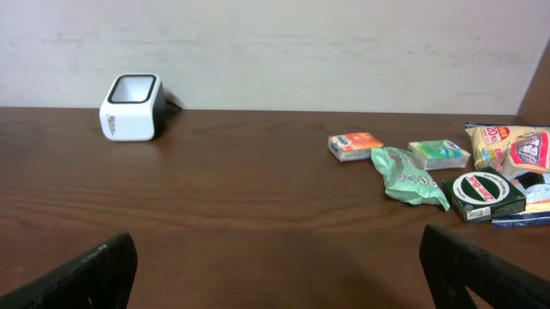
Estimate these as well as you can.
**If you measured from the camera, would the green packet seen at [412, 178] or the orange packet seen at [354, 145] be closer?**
The green packet.

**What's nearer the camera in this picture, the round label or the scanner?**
The round label.

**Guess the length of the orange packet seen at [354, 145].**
3.3 in.

